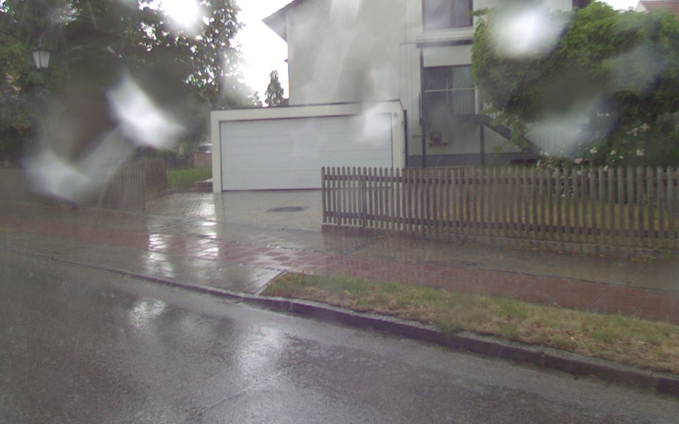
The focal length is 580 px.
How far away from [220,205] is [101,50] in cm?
707

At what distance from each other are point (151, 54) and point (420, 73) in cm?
1051

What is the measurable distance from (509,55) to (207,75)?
12208 millimetres

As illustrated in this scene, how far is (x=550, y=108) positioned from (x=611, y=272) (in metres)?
5.23

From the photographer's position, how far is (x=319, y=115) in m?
17.8

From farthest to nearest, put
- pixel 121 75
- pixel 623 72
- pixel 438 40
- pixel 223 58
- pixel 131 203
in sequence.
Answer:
1. pixel 438 40
2. pixel 223 58
3. pixel 121 75
4. pixel 131 203
5. pixel 623 72

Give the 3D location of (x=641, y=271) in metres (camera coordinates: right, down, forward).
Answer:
(3.69, 0.69, 7.64)

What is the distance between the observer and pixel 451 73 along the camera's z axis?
76.0 ft

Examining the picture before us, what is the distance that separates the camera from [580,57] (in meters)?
10.9

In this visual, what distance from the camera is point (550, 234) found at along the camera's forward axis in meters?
8.33

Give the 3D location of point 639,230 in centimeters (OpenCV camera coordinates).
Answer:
(410, 22, 850)

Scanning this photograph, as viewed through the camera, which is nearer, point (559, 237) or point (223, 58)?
point (559, 237)

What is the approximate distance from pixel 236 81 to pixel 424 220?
1240cm

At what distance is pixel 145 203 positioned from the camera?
44.5ft

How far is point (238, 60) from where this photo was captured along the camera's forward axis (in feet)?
77.2

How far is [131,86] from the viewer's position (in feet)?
64.7

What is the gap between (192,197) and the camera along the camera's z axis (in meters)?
18.9

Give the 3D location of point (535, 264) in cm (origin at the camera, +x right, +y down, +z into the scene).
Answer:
(263, 67, 823)

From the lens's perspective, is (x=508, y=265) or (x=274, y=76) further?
(x=274, y=76)

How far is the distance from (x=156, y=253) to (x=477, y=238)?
4.96 meters

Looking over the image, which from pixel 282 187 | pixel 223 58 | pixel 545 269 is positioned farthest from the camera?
pixel 223 58

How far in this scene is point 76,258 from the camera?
8.90 metres

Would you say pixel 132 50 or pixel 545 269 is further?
pixel 132 50
